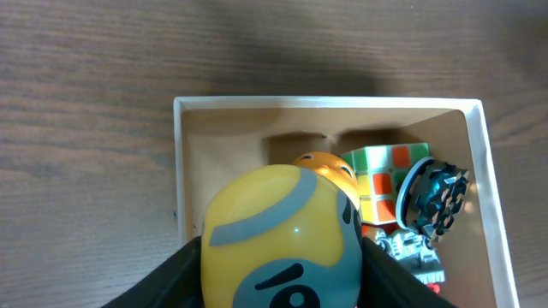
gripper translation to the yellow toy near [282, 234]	0.3 cm to the right, 1.9 cm up, 1.3 cm back.
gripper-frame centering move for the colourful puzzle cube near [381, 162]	7.8 cm to the right, 2.4 cm down.
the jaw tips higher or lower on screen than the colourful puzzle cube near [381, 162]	Lower.
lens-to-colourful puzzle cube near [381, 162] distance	20.5 cm.
